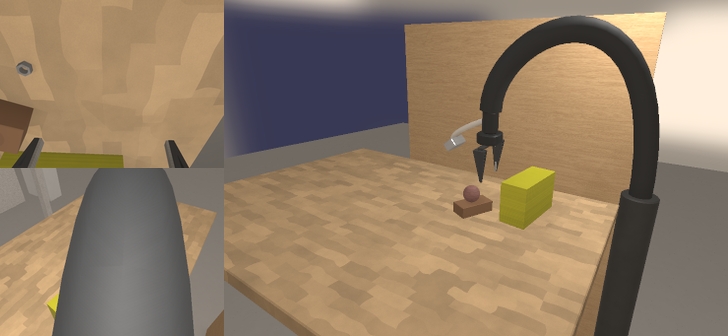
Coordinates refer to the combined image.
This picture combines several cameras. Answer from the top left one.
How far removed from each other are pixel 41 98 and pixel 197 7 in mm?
140

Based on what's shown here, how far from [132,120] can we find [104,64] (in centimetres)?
7.5

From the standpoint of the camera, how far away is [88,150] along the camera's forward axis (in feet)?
0.688

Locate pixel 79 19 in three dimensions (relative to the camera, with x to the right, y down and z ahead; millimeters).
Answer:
(-21, -41, 109)

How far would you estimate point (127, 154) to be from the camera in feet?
0.713

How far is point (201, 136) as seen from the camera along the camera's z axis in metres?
0.195

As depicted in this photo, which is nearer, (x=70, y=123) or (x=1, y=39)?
(x=1, y=39)

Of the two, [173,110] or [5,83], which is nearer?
[5,83]

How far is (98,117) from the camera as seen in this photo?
17.0 centimetres

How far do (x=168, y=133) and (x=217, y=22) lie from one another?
124 mm

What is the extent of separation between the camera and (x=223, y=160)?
221.8 cm

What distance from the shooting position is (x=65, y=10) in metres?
0.105

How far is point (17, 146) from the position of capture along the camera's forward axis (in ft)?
0.507

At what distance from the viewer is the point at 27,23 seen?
0.110 metres

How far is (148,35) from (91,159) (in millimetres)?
164

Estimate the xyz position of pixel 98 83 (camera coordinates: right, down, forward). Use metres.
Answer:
(-0.012, 0.000, 0.142)

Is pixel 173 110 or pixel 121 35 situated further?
pixel 173 110
